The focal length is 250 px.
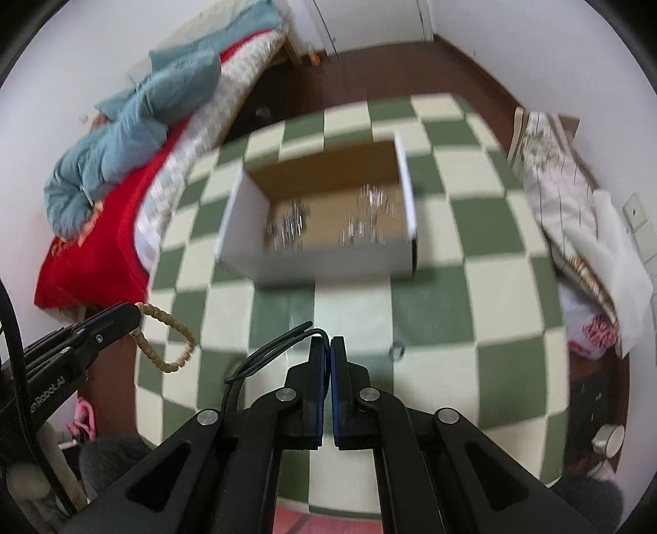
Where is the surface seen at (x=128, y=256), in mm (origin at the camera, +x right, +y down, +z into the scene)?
(-425, -47, 419)

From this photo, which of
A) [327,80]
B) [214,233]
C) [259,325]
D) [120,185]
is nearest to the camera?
[259,325]

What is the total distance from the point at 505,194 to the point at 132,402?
149.7cm

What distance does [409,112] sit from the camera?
0.32m

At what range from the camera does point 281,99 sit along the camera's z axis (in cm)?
136.1

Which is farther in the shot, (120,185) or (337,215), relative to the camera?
(120,185)

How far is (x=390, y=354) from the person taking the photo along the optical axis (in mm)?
213

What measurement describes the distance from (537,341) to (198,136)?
2.616 feet

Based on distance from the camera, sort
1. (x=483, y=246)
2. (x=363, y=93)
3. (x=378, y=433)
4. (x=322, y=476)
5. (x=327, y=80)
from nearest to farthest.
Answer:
(x=378, y=433), (x=322, y=476), (x=483, y=246), (x=363, y=93), (x=327, y=80)

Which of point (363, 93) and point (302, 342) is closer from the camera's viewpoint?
point (302, 342)

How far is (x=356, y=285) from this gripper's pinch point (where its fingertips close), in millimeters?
125

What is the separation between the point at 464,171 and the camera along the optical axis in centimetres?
25.5

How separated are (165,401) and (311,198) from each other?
340mm

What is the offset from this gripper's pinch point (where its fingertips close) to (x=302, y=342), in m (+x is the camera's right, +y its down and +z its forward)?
(-0.026, 0.026, 0.113)

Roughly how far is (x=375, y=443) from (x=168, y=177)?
632 mm

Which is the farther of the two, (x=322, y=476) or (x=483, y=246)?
(x=483, y=246)

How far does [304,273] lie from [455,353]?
16.1cm

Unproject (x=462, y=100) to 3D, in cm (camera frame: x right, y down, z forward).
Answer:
(23.1, -30.2, 30.3)

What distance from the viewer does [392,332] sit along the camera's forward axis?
22.0cm

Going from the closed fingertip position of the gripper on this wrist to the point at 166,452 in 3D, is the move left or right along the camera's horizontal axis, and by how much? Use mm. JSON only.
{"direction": "left", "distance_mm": 44}

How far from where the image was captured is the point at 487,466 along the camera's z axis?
1.69 inches

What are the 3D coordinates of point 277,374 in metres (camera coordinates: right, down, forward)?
(-0.050, 0.096, 0.238)

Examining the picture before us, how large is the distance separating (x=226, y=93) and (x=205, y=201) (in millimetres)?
584

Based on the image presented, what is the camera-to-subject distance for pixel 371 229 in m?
0.26

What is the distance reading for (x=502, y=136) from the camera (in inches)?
29.91

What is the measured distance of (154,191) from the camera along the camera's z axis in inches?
17.68

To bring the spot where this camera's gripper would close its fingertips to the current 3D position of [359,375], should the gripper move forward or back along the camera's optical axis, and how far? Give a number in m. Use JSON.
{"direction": "back", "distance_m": 0.039}
